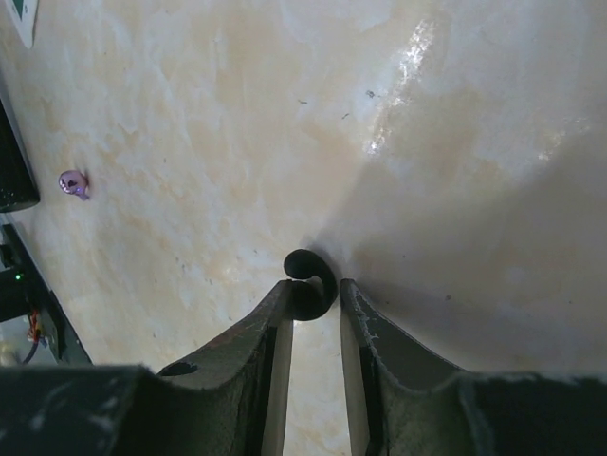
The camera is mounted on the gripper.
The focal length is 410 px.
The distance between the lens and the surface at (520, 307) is 10.7 centimetres.
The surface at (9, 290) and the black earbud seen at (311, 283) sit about 51.9 centimetres from each other.
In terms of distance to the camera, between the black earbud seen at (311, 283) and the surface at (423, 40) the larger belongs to the black earbud seen at (311, 283).
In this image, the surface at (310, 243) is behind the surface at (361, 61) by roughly 3.6 centimetres.
